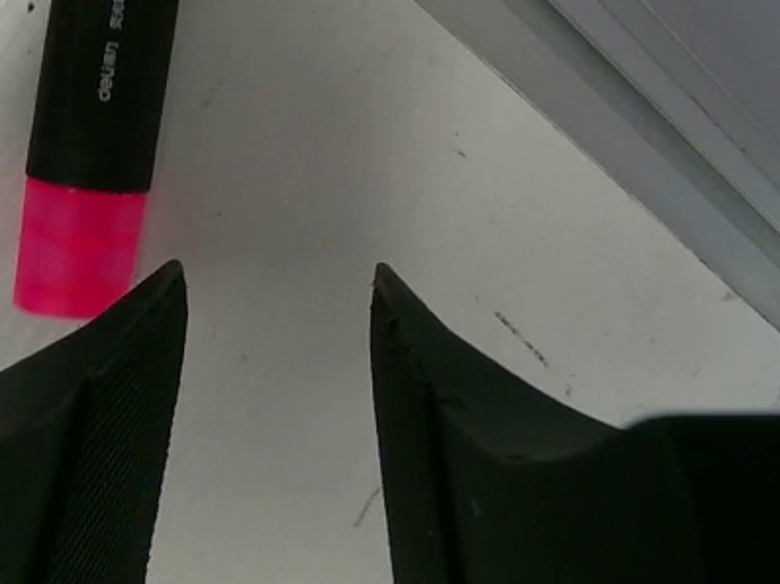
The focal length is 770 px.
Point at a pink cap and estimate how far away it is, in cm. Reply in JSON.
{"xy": [81, 234], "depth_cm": 17.0}
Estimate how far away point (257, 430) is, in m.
0.222
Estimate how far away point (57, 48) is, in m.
0.162
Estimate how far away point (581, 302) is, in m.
0.241
